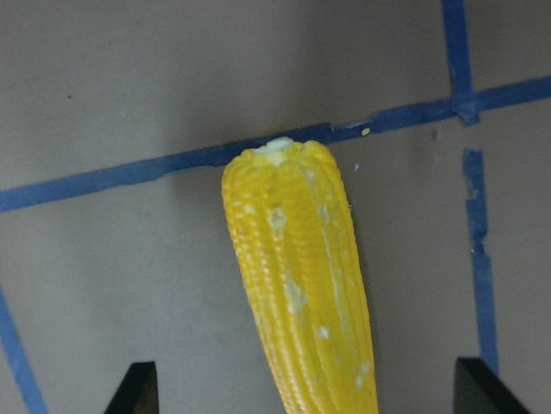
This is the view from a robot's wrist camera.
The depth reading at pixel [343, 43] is 212 mm.
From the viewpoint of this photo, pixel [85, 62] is 206 mm away.
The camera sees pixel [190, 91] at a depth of 213 mm.
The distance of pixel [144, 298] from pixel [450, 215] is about 157 mm.
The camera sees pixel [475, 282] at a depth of 254 mm.
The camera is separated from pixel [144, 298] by 243 mm.
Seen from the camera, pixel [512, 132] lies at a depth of 230 mm.
